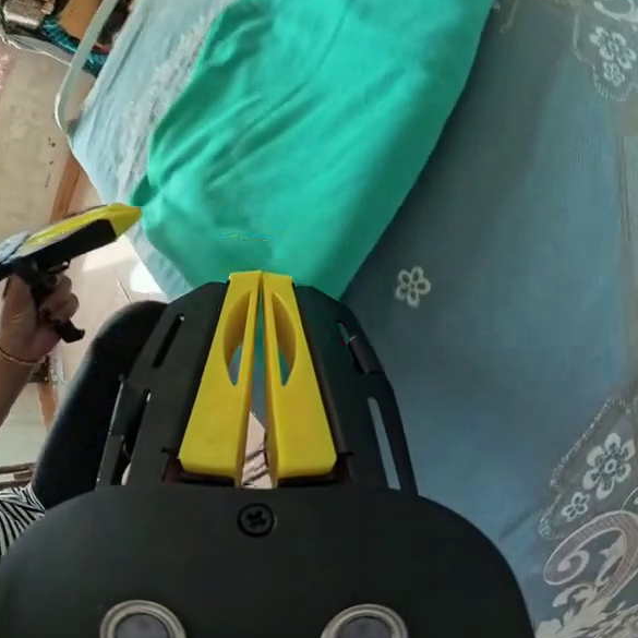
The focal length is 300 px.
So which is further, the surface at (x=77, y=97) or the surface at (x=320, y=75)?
the surface at (x=77, y=97)
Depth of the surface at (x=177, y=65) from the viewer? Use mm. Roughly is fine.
roughly 363 mm
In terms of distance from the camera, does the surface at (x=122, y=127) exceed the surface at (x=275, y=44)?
yes
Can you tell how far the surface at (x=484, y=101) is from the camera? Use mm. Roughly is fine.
roughly 167 mm
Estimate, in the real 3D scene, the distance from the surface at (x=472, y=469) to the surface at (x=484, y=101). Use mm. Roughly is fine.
roughly 244 mm
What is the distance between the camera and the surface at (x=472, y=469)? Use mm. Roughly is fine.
roughly 178 mm
